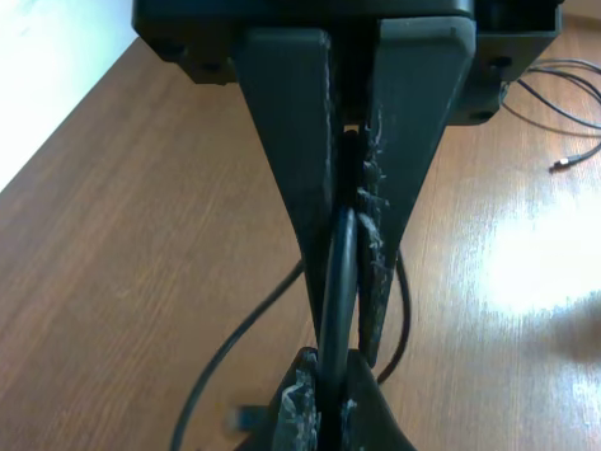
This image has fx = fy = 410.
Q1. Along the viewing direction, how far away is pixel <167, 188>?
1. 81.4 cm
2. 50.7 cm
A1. 2

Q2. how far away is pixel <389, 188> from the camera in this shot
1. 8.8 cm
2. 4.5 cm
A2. 1

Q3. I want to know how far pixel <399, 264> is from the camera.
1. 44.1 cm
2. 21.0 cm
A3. 1

